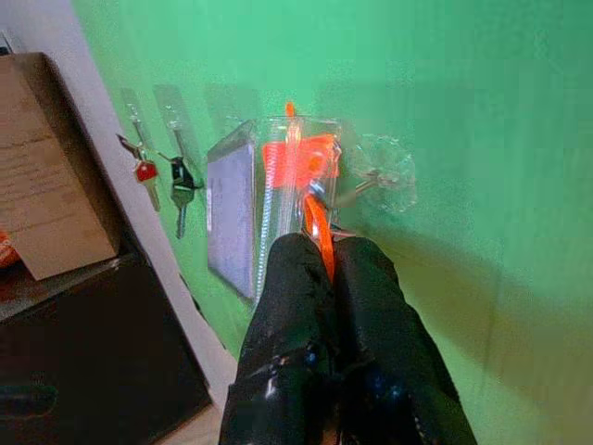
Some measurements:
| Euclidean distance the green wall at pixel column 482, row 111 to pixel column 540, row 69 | 15 mm |
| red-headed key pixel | column 145, row 173 |
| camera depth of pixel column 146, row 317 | 854 mm |
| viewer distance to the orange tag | 117 mm |
